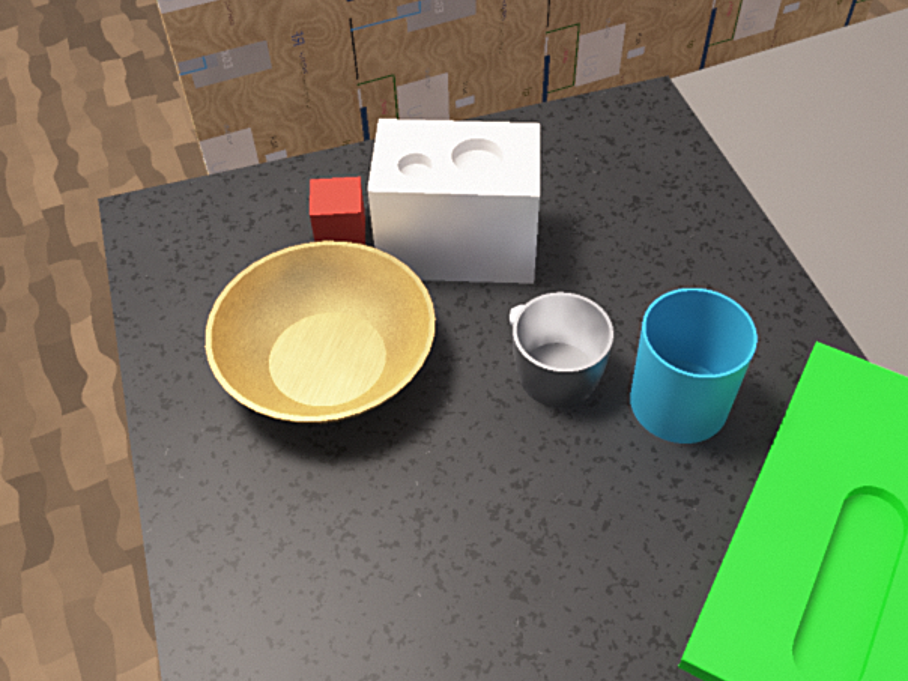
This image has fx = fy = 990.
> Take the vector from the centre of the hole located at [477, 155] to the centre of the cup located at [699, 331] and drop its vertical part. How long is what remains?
6.7 in
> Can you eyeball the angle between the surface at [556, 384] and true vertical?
3 deg
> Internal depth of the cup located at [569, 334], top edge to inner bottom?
1.6 in
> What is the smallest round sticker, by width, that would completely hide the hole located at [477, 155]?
1.2 in
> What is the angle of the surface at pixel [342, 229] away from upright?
0 deg
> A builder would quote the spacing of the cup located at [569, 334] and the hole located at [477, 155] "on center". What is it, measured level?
4.6 in
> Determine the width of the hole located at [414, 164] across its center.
0.8 in
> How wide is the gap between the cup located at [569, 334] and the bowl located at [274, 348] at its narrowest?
1.8 in
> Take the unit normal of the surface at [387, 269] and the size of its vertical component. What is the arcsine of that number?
27 deg
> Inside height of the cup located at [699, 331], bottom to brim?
2.5 in
